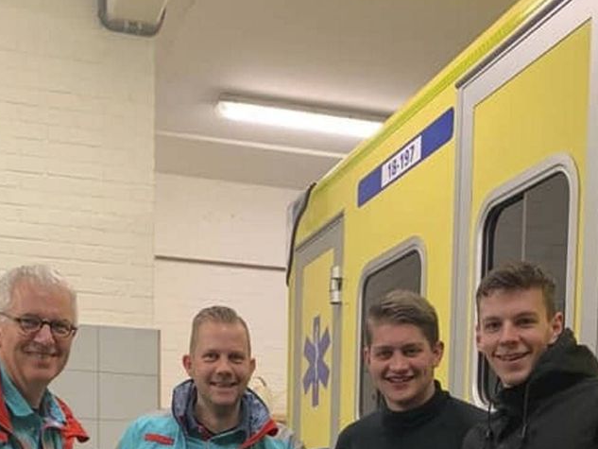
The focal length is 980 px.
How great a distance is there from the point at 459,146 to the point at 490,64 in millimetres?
273

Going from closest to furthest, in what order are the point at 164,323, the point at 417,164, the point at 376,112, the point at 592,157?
the point at 592,157, the point at 417,164, the point at 376,112, the point at 164,323

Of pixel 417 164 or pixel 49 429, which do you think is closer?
pixel 49 429

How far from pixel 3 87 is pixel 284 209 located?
5.32 m

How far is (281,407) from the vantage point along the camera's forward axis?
32.1 ft

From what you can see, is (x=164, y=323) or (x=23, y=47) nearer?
(x=23, y=47)

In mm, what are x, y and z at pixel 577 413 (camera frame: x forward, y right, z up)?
(1854, 530, -359)

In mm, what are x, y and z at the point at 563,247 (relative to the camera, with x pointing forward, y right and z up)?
(2311, 624, -54)

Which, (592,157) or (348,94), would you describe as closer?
(592,157)

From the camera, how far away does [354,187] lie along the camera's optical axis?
4.05 m

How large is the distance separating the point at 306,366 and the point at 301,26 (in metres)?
3.17

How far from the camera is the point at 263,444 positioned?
2.53 meters

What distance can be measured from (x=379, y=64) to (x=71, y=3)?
250 cm

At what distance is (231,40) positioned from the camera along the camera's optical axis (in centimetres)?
724

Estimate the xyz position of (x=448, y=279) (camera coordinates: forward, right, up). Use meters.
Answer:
(2.93, 0.45, -0.16)

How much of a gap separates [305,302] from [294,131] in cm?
456

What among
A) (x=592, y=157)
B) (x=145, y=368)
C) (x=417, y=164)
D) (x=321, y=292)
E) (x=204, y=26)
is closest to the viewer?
(x=592, y=157)

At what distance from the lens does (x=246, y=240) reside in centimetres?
1063

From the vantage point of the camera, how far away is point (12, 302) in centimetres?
224

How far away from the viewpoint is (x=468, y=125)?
284cm

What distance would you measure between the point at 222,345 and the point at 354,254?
1587 mm

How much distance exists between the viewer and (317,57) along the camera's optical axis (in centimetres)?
747

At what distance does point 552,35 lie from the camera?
92.0 inches
